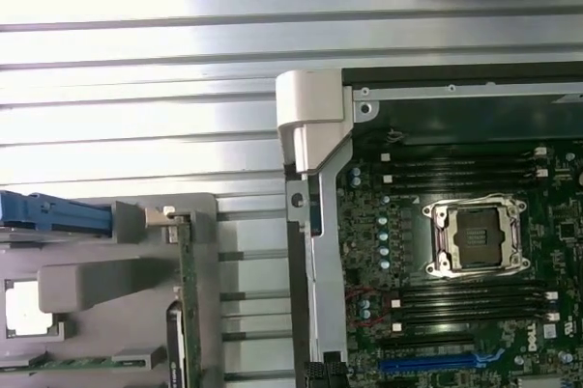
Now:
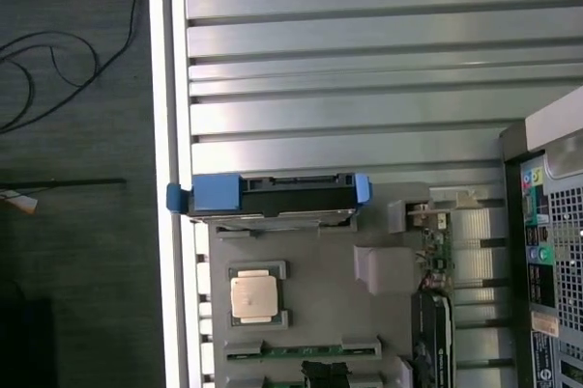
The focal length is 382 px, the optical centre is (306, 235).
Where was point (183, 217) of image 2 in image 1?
out of view
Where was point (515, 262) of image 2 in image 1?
[293, 273]
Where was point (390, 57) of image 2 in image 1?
[181, 68]
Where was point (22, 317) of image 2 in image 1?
out of view
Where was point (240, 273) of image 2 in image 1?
[15, 284]
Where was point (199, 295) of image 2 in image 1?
out of view
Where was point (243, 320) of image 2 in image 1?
[18, 332]
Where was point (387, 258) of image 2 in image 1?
[53, 276]
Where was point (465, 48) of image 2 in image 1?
[257, 60]
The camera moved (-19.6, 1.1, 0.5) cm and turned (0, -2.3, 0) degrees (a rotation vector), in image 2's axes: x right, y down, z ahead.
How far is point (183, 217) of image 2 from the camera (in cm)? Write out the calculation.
Match in image 1: out of view, so can't triangulate
Estimated depth ~ 38.3 cm
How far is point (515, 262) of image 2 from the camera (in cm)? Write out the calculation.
Match in image 1: (293, 273)
Lens distortion: small
Corrected for the turn = (293, 273) rotated by (0, 2.3, 0) degrees = (308, 273)
Shift in x = 308 - 515 = -207 px
Pixels from centre = 308 - 306 = 2 px
Depth = (focal length * move right - pixels from centre * move ahead) / shift = (382 * (-19.6) - 2 * 0.5) / (-207) = (-7487.2 - 1) / (-207) = -7488.2 / (-207) = 36.2 cm
